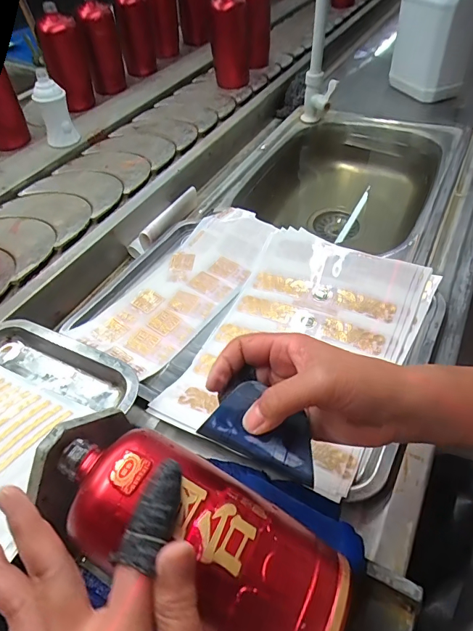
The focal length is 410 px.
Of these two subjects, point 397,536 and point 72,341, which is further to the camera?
point 72,341

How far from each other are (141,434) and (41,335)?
8.36 inches

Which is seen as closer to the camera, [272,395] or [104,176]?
[272,395]

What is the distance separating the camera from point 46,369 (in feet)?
1.331

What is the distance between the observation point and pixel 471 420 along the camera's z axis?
0.907 ft

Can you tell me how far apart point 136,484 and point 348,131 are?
84.3 centimetres

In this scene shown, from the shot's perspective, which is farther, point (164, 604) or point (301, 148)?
point (301, 148)

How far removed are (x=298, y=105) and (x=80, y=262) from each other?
1.996ft

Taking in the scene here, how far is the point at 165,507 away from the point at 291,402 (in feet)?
0.301

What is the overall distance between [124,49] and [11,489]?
3.636ft

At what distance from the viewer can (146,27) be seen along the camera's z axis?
3.403 feet

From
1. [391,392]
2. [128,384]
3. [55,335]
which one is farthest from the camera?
[55,335]

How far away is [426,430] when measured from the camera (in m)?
0.269

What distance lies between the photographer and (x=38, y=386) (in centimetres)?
38.7

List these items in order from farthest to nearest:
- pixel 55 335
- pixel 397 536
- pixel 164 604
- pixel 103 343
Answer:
pixel 103 343
pixel 55 335
pixel 397 536
pixel 164 604

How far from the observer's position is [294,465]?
10.10 inches

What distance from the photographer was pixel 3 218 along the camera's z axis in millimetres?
639

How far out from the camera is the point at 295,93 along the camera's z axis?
92.3 centimetres

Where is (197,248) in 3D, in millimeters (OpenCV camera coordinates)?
(-56, -96, 582)

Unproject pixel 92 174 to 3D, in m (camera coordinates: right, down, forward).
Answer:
(-0.258, -0.252, 0.723)

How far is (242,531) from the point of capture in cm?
22.9

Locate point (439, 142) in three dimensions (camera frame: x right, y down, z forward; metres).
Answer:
(0.392, -0.333, 0.788)

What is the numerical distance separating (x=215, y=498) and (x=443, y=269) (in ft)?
1.385
